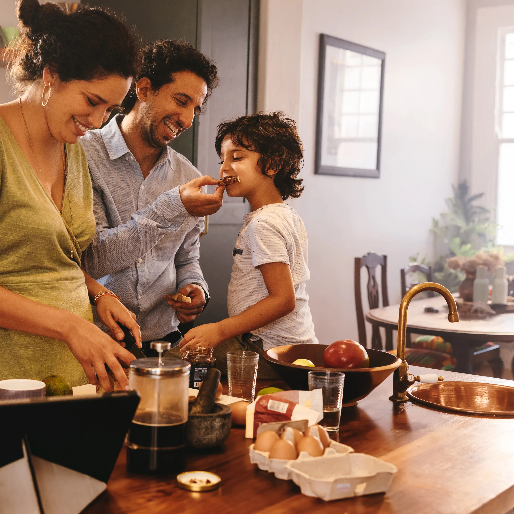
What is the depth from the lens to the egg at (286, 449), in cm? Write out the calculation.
Opposite edges: (269, 452), (299, 452)
Physical size across the line of sight ≈ 4.9 cm
Apparent size = 299 - 269 = 30 px
Focal length ≈ 730 px
Depth = focal length · physical size / apparent size = 730 · 4.9 / 30 = 119.2 cm
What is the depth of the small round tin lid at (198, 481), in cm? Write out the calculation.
Opposite edges: (176, 481), (220, 481)
Physical size across the line of sight ≈ 6.8 cm
Apparent size = 220 - 176 = 44 px
Depth = focal length · physical size / apparent size = 730 · 6.8 / 44 = 112.8 cm
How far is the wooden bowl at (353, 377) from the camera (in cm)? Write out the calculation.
Opposite edges: (263, 352), (399, 365)
Physical size across the line of sight ≈ 29.4 cm
Apparent size = √((399 - 263)² + (365 - 352)²) = 137 px
Depth = focal length · physical size / apparent size = 730 · 29.4 / 137 = 156.7 cm
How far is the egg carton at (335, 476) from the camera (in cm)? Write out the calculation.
Opposite edges: (293, 480), (397, 469)
Physical size across the line of sight ≈ 16.0 cm
Apparent size = √((397 - 293)² + (480 - 469)²) = 105 px
Depth = focal length · physical size / apparent size = 730 · 16.0 / 105 = 111.2 cm
